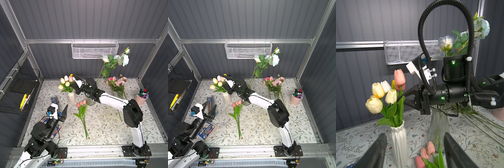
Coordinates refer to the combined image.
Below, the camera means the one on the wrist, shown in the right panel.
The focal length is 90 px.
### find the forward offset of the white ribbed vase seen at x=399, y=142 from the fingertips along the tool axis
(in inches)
5.9 inches

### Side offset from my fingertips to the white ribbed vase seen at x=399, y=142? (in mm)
51 millimetres to the left

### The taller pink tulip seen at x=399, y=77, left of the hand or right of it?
left

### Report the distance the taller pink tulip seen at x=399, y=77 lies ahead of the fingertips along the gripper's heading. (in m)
0.212 metres

